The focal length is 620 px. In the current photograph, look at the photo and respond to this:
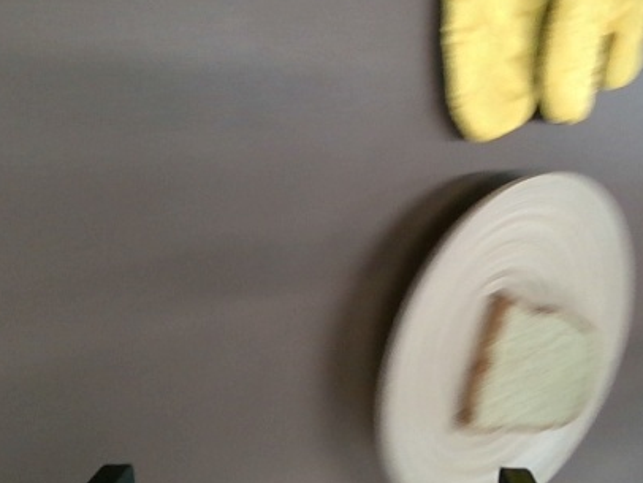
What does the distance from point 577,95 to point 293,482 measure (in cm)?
36.2

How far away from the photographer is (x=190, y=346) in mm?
367

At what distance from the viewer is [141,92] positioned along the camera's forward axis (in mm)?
321

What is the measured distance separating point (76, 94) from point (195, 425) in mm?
204

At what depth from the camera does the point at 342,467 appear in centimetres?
46.0

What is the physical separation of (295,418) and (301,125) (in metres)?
0.199

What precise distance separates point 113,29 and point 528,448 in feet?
1.565

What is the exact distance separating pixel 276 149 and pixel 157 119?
7.3 centimetres

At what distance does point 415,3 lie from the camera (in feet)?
1.330

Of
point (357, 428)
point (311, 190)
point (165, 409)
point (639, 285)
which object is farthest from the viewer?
point (639, 285)

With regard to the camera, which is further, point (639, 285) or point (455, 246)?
point (639, 285)

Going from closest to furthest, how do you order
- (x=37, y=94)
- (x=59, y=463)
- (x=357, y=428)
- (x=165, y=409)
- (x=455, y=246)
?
1. (x=37, y=94)
2. (x=59, y=463)
3. (x=165, y=409)
4. (x=455, y=246)
5. (x=357, y=428)

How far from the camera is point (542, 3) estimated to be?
0.443 m

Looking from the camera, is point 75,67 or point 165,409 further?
point 165,409

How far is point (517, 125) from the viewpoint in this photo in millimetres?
452

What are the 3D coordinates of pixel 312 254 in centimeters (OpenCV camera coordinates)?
(-0.5, 0.9, 40.2)

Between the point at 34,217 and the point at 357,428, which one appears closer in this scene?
the point at 34,217

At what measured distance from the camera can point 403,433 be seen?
1.444 ft

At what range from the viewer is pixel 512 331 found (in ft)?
1.597

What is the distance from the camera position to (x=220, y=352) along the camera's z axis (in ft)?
1.245

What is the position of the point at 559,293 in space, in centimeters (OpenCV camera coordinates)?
(20.7, 4.5, 52.1)

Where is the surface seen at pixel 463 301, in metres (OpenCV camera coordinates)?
(0.105, 0.045, 0.447)

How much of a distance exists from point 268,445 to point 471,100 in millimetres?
276
